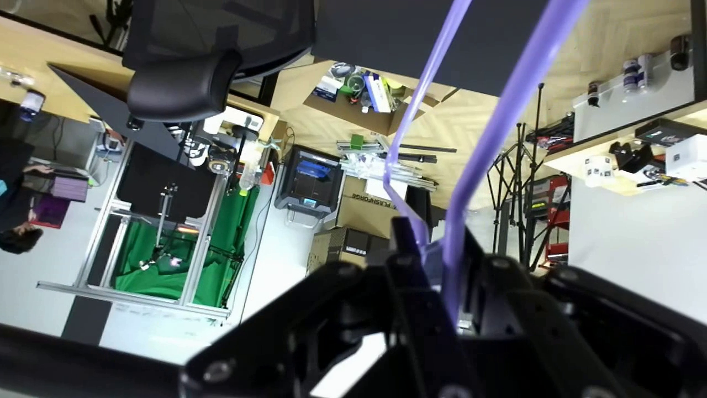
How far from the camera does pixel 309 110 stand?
2.991m

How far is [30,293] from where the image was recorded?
3409 mm

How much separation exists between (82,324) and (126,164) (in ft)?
6.079

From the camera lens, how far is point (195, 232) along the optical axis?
8.303 feet

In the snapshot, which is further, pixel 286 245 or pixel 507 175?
pixel 286 245

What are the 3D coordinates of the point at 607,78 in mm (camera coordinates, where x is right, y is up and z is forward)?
(1366, 666, 2196)

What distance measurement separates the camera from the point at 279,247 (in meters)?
3.898

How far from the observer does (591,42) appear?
1.960 meters

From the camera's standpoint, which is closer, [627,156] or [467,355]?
[467,355]

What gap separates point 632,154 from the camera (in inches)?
55.99

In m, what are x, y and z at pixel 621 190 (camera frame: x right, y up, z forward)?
(1.148, 0.044, 1.749)

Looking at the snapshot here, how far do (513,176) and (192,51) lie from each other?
8.484ft

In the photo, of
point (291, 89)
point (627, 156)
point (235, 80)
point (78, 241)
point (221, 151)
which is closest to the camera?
point (235, 80)

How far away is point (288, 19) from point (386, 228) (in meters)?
3.051

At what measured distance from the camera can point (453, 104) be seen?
8.573 ft

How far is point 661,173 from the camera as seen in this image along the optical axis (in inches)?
57.14

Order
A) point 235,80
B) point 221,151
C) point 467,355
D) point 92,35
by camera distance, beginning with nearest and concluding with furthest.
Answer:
point 467,355 → point 235,80 → point 221,151 → point 92,35

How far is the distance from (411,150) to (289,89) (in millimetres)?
1655

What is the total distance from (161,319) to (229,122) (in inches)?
101.16

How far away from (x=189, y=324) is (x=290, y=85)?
2.528m

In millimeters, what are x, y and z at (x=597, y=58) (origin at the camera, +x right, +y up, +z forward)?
(1230, 725, 2059)

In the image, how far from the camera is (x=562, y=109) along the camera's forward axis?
2.542m
